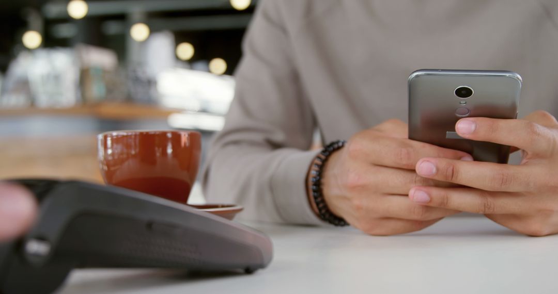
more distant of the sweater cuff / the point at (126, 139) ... The sweater cuff.
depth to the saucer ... 24.3 inches.
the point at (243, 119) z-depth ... 37.4 inches.
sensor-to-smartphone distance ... 23.8 inches.
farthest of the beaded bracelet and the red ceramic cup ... The beaded bracelet.
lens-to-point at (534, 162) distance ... 24.8 inches.
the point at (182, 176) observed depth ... 25.4 inches.
